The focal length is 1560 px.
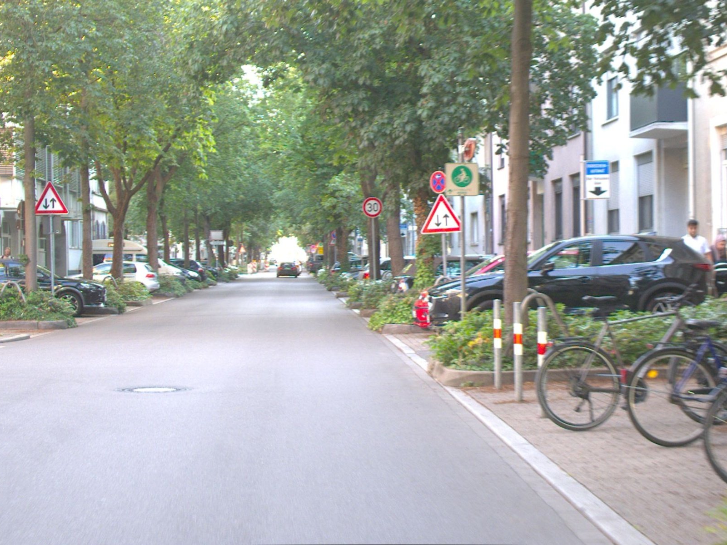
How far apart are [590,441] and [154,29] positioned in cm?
2326

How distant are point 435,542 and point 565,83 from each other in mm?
26422

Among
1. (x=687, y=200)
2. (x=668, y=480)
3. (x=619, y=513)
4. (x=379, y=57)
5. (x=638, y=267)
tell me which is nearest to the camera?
(x=619, y=513)

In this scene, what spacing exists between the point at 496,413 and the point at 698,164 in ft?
71.9

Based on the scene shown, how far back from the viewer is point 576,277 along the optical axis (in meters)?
23.7

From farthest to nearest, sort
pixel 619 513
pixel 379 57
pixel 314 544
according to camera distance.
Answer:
pixel 379 57
pixel 619 513
pixel 314 544

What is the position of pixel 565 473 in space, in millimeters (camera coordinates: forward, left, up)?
(10585, -1378, -1358)

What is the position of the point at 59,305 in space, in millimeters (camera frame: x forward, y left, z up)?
(34137, 6651, -714)

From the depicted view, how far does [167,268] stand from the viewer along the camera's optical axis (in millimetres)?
62460

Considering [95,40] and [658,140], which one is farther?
[658,140]

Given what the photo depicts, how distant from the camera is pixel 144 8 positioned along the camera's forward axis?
1330 inches

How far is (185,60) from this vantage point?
33198 millimetres

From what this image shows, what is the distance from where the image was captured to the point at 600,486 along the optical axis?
9982 millimetres

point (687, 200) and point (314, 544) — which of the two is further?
point (687, 200)

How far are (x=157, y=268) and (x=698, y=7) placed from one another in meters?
48.4

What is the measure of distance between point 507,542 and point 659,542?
31.1 inches

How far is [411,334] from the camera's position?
28442 millimetres

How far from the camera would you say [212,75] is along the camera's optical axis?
31570 millimetres

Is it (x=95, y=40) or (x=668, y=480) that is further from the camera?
(x=95, y=40)

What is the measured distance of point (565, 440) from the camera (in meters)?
12.3

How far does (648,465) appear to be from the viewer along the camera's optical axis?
10.7m

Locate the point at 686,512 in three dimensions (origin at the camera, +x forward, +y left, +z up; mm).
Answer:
(8867, -1841, -1363)

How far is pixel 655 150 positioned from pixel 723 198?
563cm
